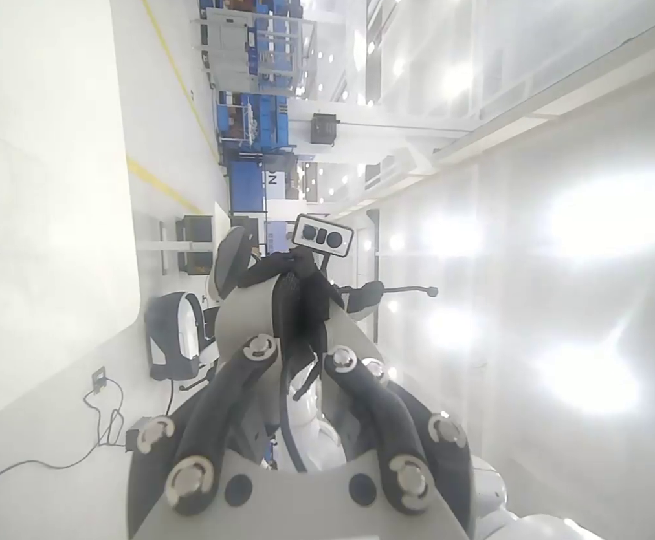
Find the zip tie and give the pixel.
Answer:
(404, 291)

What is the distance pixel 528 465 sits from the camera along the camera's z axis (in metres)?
3.979

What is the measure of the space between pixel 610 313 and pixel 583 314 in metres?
0.235

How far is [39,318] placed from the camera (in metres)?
0.291

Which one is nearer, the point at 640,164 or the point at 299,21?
the point at 640,164

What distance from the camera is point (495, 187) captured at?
15.140ft

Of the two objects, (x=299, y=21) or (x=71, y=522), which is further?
(x=299, y=21)

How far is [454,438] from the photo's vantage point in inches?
2.89

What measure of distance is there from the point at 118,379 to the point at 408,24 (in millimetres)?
7166

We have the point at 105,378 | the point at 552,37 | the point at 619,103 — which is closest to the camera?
the point at 105,378

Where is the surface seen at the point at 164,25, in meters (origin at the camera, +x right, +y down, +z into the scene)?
(-1.596, -2.355, 2.830)

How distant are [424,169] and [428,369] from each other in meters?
3.824

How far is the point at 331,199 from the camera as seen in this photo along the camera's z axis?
24.831 feet

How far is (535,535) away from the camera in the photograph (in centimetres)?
33.4

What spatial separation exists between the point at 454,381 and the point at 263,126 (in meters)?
5.848

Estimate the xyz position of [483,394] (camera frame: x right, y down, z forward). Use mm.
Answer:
(2403, 1970, 4579)

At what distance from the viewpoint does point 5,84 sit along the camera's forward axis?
268 mm

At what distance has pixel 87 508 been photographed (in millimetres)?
1296
